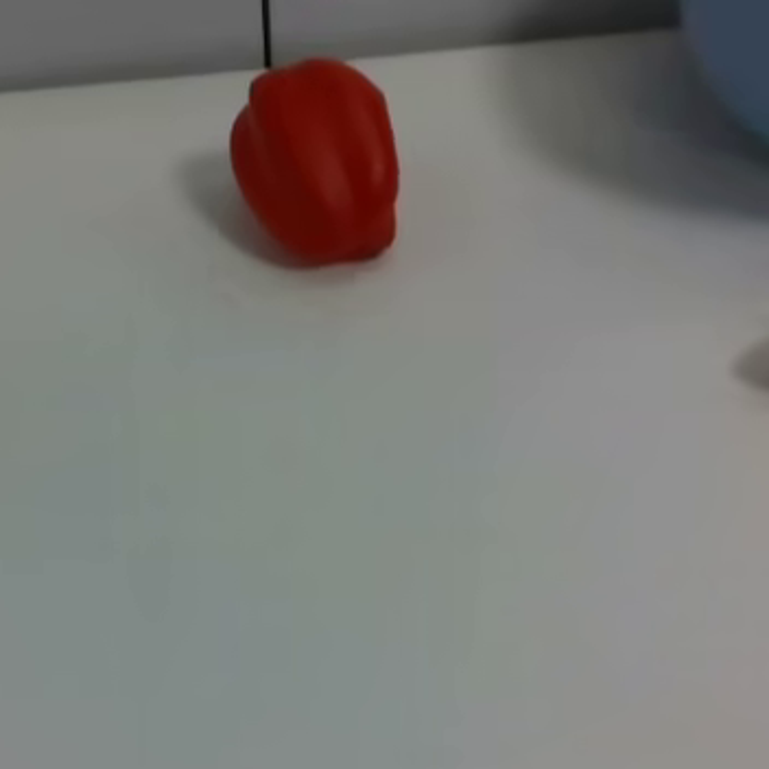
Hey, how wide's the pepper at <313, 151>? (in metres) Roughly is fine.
0.07 m
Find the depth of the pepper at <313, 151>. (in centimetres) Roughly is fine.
54 cm
